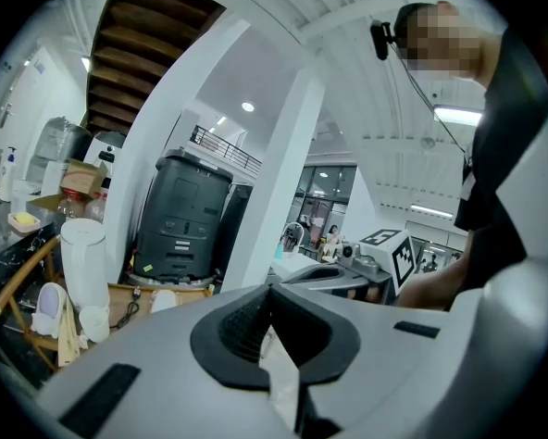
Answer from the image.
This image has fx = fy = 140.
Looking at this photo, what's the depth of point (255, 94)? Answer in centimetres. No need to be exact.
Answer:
338 centimetres.
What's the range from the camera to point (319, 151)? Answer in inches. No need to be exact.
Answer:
240 inches.
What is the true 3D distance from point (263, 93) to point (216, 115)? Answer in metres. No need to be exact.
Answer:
2.19 metres.
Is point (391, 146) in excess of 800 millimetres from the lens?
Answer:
Yes.
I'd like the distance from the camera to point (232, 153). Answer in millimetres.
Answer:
5877 millimetres.
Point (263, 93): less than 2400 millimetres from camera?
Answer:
No.
